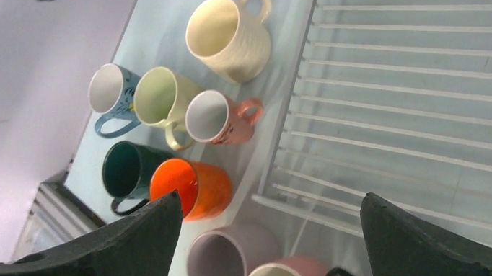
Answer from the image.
The blue cup @ [115, 80] and the rack @ [429, 109] differ in distance from the gripper's fingertips, and the farther object is the blue cup.
Comparing the cream ceramic mug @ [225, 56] with the beige cup @ [166, 91], the object closer to the gripper's fingertips is the cream ceramic mug.
